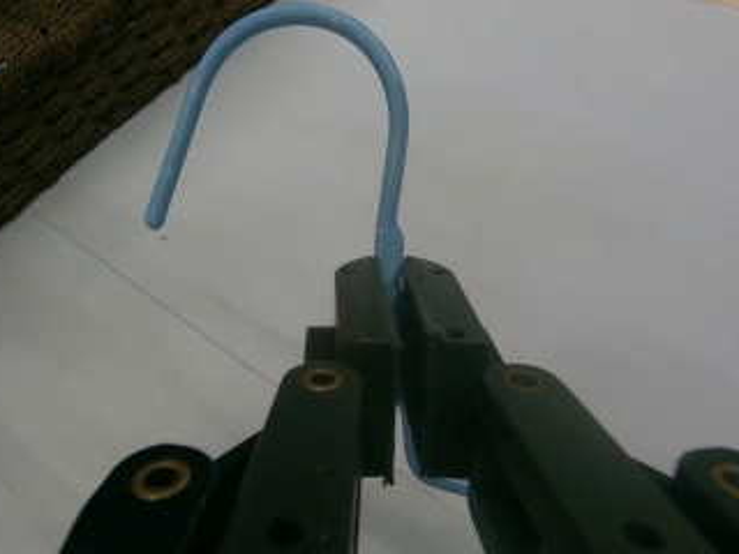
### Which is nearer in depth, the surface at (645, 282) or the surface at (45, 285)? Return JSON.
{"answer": "surface at (645, 282)"}

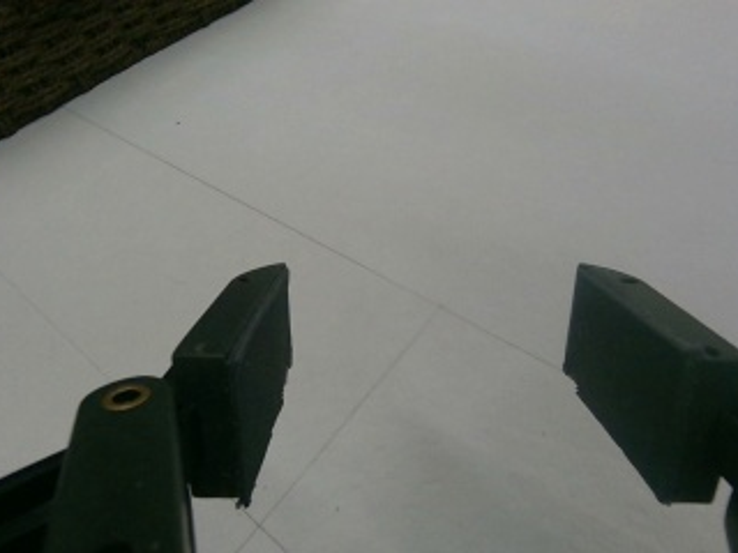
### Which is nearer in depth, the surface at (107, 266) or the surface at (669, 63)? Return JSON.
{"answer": "surface at (107, 266)"}

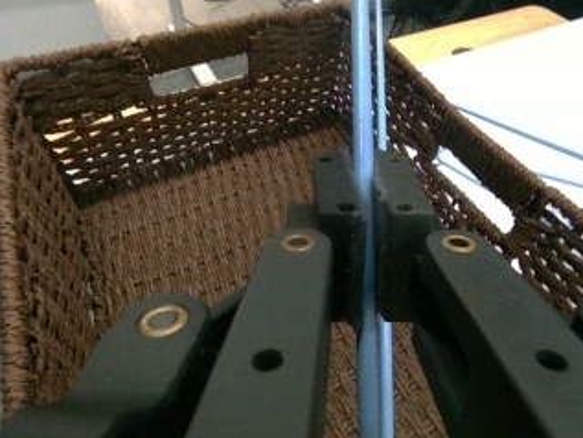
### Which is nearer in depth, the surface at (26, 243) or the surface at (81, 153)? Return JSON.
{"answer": "surface at (26, 243)"}

